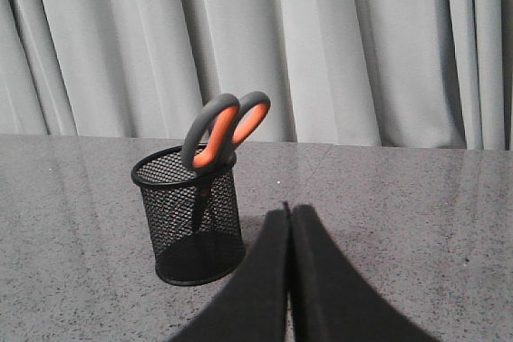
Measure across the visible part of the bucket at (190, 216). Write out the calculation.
Physical size: about 7.5 cm
Edge pixels: (147, 219), (237, 210)
Size in pixels = sqrt((237 - 147)^2 + (219 - 210)^2) = 90 px
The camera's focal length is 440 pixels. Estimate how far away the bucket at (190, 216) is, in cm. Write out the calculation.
Distance = focal length * physical size / size in pixels = 440 * 7.5 / 90 = 36.7 cm
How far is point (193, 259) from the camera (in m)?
0.372
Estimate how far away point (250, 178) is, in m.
0.575
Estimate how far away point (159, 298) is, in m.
0.366
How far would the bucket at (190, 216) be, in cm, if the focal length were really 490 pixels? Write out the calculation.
Distance = focal length * physical size / size in pixels = 490 * 7.5 / 90 = 40.8 cm
